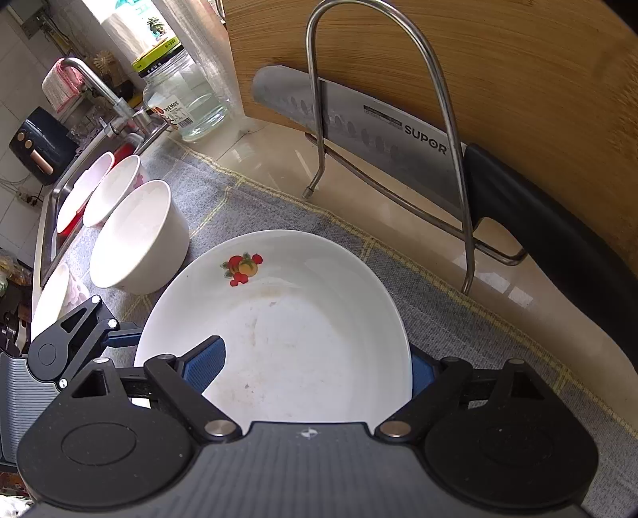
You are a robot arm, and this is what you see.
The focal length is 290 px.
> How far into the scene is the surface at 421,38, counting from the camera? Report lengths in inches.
Around 2.6 in.
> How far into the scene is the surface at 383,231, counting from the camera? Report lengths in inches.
Around 7.6 in.
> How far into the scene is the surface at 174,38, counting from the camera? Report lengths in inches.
Around 10.4 in.
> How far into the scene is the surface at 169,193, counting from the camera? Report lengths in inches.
Around 8.5 in.
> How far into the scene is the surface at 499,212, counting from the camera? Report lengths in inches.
Around 3.9 in.
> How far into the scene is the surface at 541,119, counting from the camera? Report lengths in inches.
Around 2.9 in.
